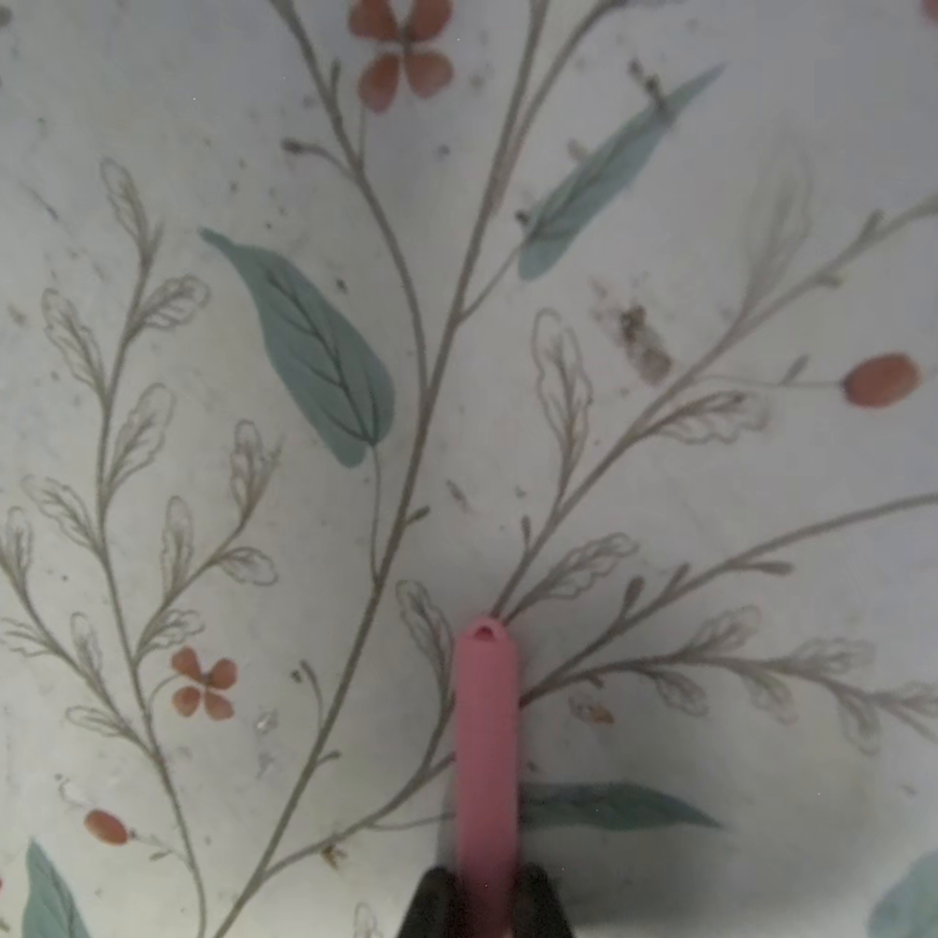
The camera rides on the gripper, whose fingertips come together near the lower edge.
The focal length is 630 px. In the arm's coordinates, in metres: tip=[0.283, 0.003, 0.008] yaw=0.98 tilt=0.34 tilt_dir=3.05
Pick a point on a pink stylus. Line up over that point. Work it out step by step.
Pink stylus: pixel (484, 733)
Spot straight below the gripper: (495, 897)
Error right in the image ≈ -0.001 m
Error up in the image ≈ 0.027 m
Image right, in the arm's axes = (cos(yaw), sin(yaw)) = (cos(0.98), sin(0.98)) = (0.557, 0.830)
Image up, in the arm's axes = (-sin(yaw), cos(yaw)) = (-0.830, 0.557)
Move = error right × image right + error up × image up = -0.001 × (0.557, 0.830) + 0.027 × (-0.830, 0.557) = (-0.023, 0.014) m
Target = tip + move = (0.283, 0.003) + (-0.023, 0.014) = (0.260, 0.017) m
Distance to move = √((-0.023)² + 0.014²) = 0.027 m
Lined up before the move (within 0.02 m)? 0.027 ≥ 0.02, so no
